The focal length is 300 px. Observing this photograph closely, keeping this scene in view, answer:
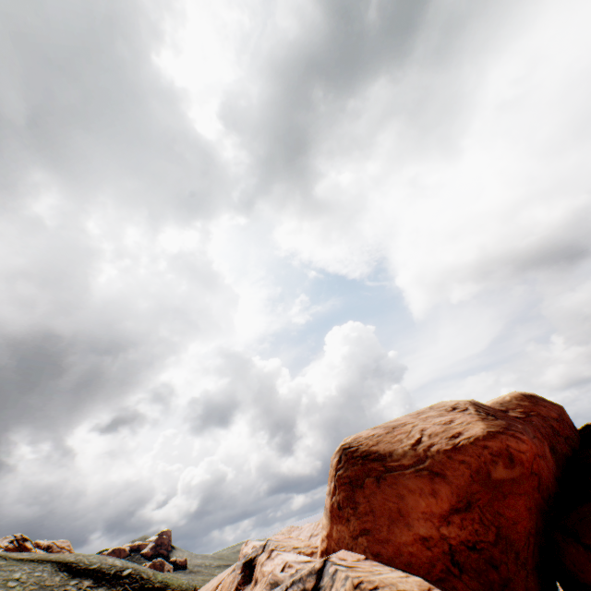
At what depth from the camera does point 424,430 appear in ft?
50.5

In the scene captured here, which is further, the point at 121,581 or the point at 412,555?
the point at 121,581

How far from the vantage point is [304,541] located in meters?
22.9

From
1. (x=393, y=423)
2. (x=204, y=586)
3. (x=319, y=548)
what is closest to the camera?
(x=319, y=548)

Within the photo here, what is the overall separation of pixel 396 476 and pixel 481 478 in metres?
3.45

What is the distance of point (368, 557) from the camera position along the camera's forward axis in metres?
12.3

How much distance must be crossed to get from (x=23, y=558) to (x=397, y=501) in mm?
58036

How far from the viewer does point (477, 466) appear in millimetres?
12602

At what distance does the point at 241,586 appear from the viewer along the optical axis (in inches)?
843

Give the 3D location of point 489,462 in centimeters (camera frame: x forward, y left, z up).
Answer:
(1272, -837, -717)

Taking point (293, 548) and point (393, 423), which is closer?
point (393, 423)

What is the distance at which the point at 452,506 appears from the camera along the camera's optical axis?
1219 cm

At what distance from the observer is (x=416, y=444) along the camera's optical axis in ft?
47.4

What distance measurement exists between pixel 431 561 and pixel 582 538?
578 cm

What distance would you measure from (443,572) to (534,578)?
3804 millimetres

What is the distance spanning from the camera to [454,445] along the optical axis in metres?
13.6

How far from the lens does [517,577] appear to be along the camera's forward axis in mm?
11312

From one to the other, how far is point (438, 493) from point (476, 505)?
1.81 m

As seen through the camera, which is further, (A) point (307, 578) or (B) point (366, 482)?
(B) point (366, 482)

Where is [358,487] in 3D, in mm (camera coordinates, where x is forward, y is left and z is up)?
(13875, -2970, -8997)

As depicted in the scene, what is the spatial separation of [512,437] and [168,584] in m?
50.8

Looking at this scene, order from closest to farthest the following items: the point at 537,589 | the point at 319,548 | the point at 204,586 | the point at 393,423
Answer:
1. the point at 537,589
2. the point at 319,548
3. the point at 393,423
4. the point at 204,586

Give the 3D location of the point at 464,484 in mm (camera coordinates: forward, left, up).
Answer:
(12383, -7101, -7913)
